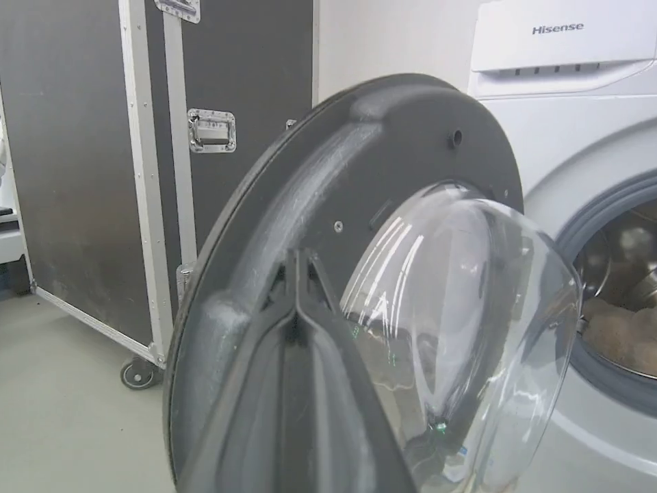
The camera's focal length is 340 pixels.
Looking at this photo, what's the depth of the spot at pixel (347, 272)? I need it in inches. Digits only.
8.5
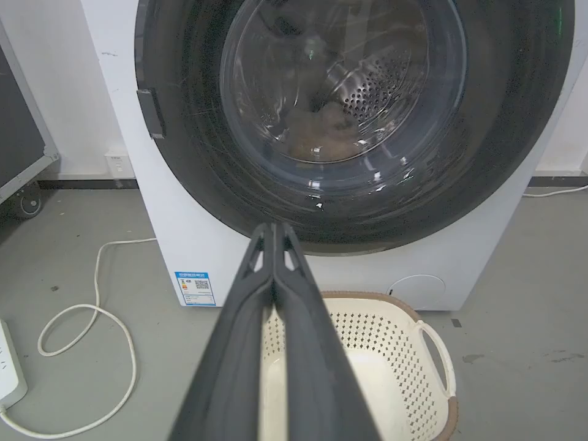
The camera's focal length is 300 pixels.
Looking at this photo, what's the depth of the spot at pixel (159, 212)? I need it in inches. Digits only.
19.8
